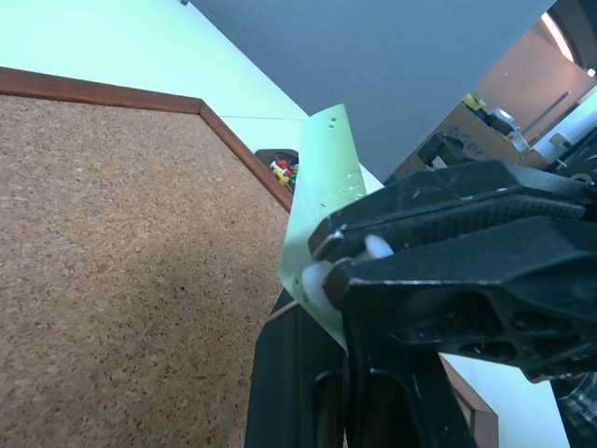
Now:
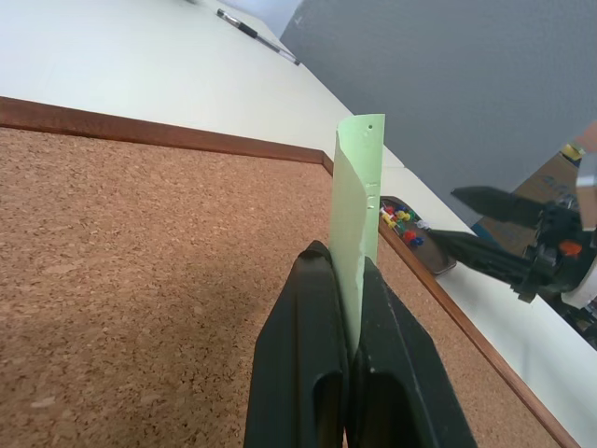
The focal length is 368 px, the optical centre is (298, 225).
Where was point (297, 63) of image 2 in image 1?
[184, 2]
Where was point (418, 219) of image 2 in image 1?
hidden
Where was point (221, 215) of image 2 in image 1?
[21, 180]
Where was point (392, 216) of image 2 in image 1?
[285, 170]
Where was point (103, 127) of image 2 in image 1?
out of view
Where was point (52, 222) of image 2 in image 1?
out of view
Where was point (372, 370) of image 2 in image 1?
on the gripper
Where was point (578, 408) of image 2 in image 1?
hidden
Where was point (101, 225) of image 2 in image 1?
out of view
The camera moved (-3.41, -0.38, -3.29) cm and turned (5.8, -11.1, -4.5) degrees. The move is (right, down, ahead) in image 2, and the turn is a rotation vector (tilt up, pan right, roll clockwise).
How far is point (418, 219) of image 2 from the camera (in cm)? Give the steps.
In image 1: hidden, so can't triangulate
Depth by eye: about 35.8 cm
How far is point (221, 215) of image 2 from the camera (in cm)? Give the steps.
In image 1: (21, 180)
Lens distortion: small
With the camera's turn undone = (21, 180) rotated by (-5.8, 11.1, 4.5) degrees = (124, 204)
Disparity in x = 124 - 221 = -97 px
Pixels from centre = 124 - 298 = -174 px
Depth = (focal length * move right - pixels from centre * move ahead) / disparity = (368 * (-3.41) - (-174) * (-3.29)) / (-97) = (-1254.88 - 572.46) / (-97) = -1827.34 / (-97) = 18.8 cm
